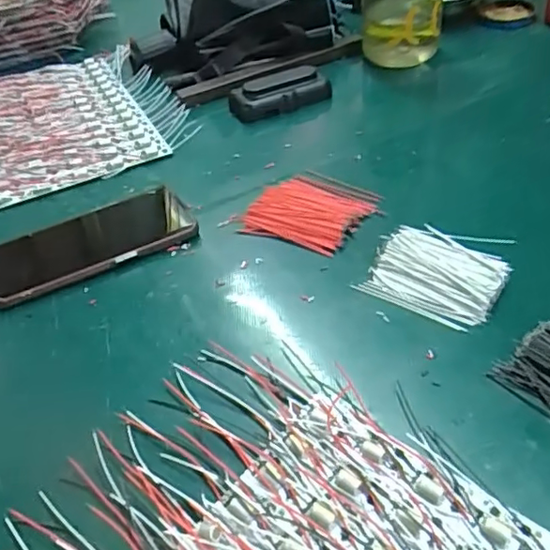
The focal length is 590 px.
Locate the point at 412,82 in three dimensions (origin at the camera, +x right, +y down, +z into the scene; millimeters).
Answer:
(151, -211, 644)

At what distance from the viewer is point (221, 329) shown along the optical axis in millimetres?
407

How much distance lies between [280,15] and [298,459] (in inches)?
20.65

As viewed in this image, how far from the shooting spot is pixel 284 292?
425 mm

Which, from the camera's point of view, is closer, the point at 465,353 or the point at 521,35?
the point at 465,353

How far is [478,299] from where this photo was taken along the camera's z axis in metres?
0.389

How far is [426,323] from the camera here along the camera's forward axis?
38.7cm

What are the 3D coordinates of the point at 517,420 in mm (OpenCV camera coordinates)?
(137, 82, 333)

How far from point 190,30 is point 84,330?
1.372 ft

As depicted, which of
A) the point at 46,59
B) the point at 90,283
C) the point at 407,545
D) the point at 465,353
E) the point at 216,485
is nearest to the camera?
the point at 407,545

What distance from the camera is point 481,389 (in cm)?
34.9

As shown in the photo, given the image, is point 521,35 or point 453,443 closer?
point 453,443

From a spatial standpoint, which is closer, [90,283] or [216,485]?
[216,485]

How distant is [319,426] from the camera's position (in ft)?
1.087

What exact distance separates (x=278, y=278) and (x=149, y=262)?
0.106m

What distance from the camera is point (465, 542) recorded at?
0.927ft

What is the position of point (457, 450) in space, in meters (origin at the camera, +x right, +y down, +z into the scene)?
(0.100, 0.096, 0.323)

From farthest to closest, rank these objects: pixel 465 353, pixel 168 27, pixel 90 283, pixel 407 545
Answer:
pixel 168 27 → pixel 90 283 → pixel 465 353 → pixel 407 545

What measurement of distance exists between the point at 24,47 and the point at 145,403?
0.605 meters

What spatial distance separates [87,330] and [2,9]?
20.85 inches

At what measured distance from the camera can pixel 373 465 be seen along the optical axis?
0.313 meters

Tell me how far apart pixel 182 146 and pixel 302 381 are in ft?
1.029

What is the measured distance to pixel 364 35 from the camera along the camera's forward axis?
0.672 meters
